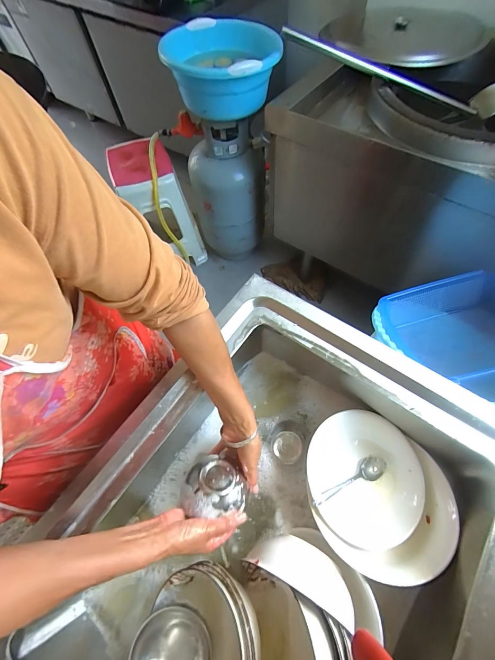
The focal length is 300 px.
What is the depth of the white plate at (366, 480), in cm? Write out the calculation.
Endpoints: (366, 410), (366, 550)
Real span ≈ 23.1 cm
Span in pixels = 550 - 410 = 140 px
Distance = focal length * real span / span in pixels = 300 * 23.1 / 140 = 49.5 cm
